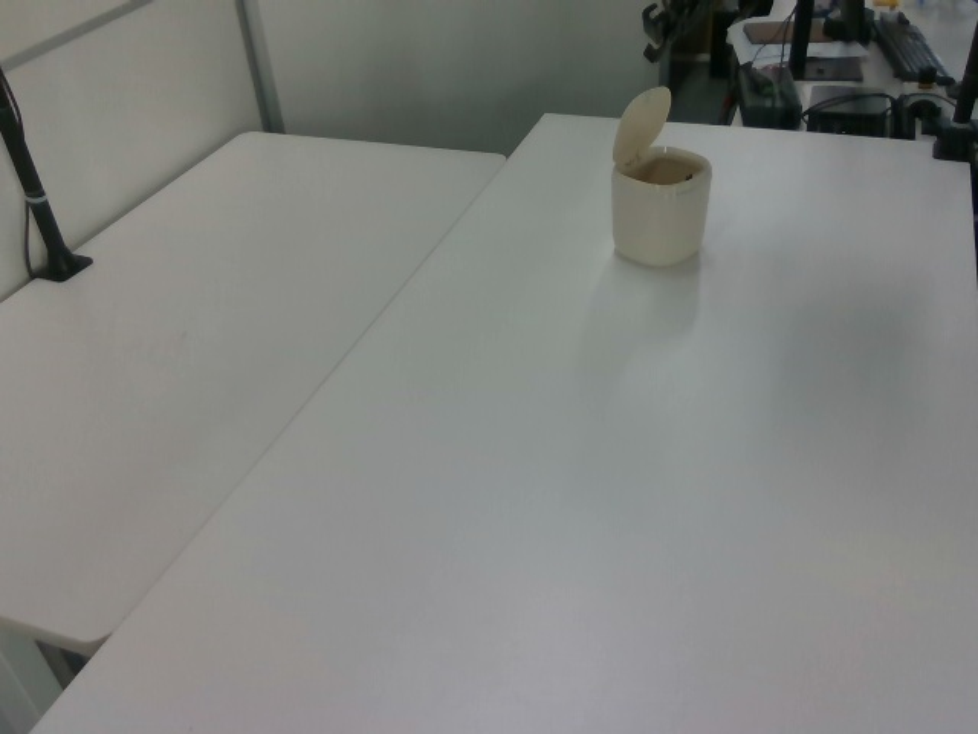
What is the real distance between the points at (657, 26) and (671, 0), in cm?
3.6
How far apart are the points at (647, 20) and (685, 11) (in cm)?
5.2
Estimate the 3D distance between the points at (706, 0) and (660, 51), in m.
0.112
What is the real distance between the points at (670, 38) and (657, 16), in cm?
6.8
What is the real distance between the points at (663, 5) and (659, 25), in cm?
2.6
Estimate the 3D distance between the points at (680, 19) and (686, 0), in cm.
2.5
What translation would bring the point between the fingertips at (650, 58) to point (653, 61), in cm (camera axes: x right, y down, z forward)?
0.3, 0.7, -0.9
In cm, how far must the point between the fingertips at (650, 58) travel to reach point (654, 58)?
1.5
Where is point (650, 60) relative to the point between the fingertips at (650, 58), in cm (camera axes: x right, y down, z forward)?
-0.2, 0.7, -1.4
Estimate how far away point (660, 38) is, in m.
1.265
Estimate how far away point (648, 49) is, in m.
1.308
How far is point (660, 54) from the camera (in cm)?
131.2
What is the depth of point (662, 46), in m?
1.297
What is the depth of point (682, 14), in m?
1.234
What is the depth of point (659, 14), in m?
1.224
